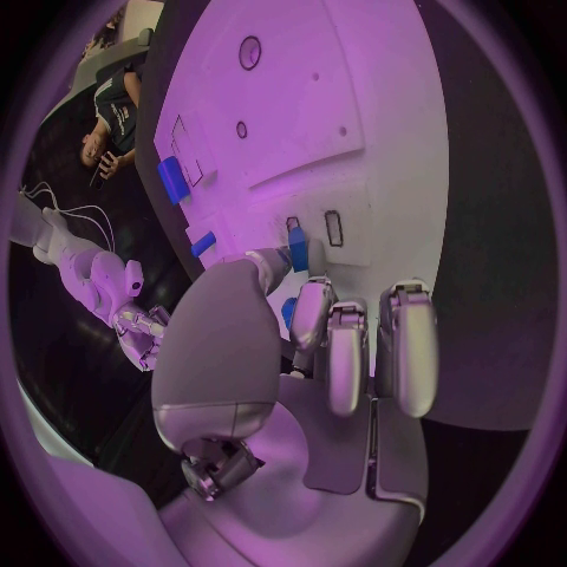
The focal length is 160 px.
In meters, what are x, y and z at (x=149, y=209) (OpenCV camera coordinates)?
(-0.898, -0.387, 0.772)

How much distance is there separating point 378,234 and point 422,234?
0.105 feet

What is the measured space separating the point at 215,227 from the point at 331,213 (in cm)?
16.9

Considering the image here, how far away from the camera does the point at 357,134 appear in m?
0.072

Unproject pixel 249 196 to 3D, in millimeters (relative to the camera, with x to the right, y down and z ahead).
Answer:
(-39, -74, 158)

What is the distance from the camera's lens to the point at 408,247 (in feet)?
0.310

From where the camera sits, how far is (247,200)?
0.532 ft

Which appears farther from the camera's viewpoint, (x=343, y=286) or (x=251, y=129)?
(x=343, y=286)

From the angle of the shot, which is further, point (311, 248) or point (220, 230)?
point (220, 230)

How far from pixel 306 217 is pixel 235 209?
102 mm

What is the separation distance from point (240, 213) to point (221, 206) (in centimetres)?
3.8

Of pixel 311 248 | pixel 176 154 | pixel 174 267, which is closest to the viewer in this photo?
pixel 311 248

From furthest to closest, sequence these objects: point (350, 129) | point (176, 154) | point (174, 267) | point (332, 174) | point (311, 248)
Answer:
point (174, 267) > point (176, 154) > point (311, 248) > point (332, 174) > point (350, 129)

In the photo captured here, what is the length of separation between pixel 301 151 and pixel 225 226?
14.9cm

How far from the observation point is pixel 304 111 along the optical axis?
0.260ft

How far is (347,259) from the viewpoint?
0.404 ft

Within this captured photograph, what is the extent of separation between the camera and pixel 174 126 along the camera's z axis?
13.0 centimetres

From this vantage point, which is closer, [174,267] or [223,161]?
[223,161]

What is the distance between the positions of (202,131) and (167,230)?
459 millimetres

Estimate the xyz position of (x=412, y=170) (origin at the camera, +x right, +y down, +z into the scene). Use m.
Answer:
(0.075, -0.054, 0.069)

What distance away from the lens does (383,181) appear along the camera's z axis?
0.273ft

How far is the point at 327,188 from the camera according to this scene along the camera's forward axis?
0.335 ft

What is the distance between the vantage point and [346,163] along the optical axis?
91 mm
